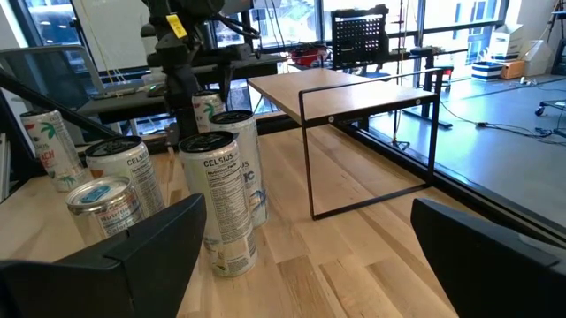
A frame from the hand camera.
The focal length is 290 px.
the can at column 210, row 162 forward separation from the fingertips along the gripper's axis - 14.7 cm
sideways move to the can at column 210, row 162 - left 8.1 cm
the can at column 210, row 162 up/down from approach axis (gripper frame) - down 3.9 cm
